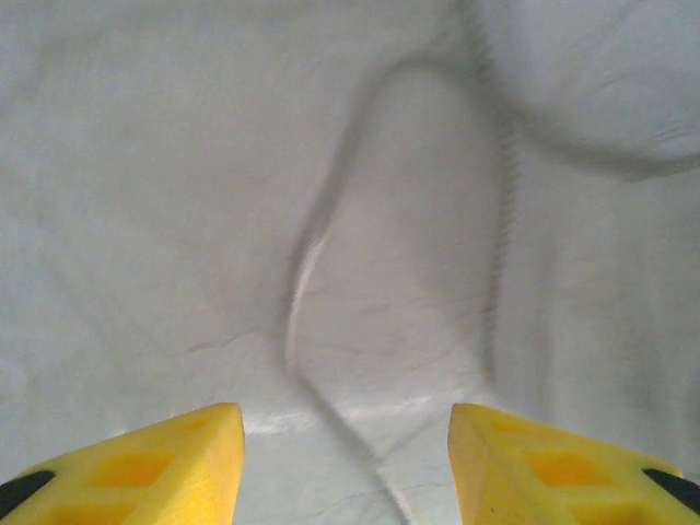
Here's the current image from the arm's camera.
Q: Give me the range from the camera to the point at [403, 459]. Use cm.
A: 19.8 cm
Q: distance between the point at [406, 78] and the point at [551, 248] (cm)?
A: 10.3 cm
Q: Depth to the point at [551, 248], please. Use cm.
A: 20.0 cm
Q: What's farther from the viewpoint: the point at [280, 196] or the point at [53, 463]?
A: the point at [280, 196]
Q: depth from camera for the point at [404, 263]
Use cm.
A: 18.3 cm
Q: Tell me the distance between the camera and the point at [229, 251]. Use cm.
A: 16.4 cm
